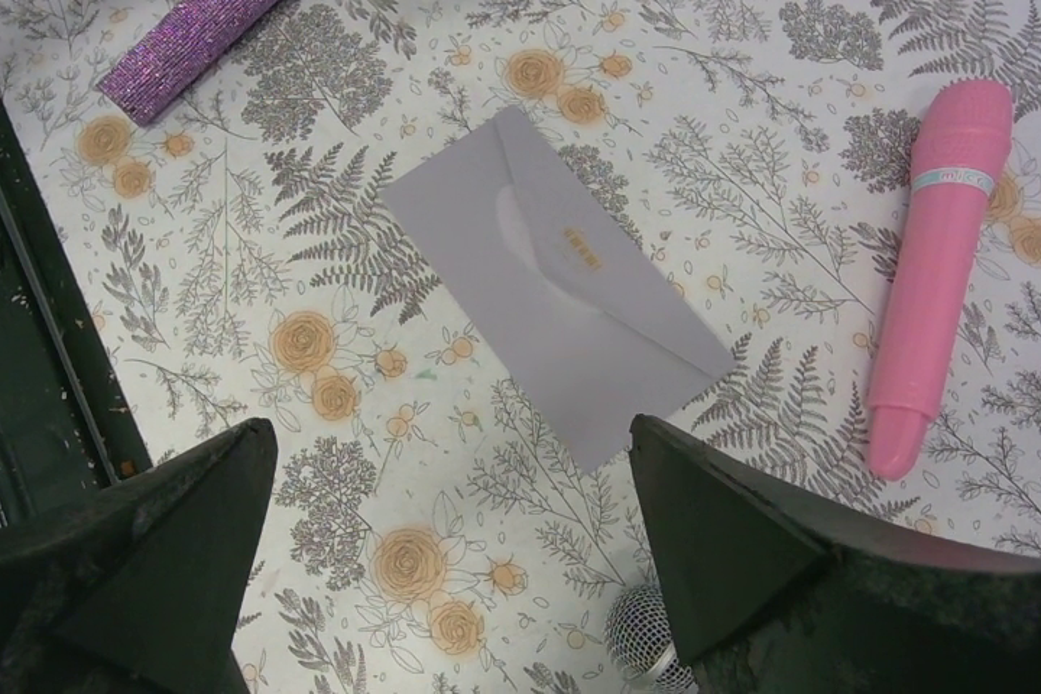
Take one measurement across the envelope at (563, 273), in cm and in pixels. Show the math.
True span ≈ 10.9 cm
Edge pixels: (481, 336), (621, 231)
Apparent span = √((621 − 481)² + (336 − 231)²) = 175 px
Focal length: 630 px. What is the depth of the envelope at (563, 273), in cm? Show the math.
Depth = focal length × true span ÷ apparent span = 630 × 10.9 ÷ 175 = 39.2 cm
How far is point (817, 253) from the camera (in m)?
0.38
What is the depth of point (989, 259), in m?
0.37
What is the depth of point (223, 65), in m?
0.45
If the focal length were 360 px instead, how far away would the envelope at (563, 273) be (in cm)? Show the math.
Depth = focal length × true span ÷ apparent span = 360 × 10.9 ÷ 175 = 22.4 cm
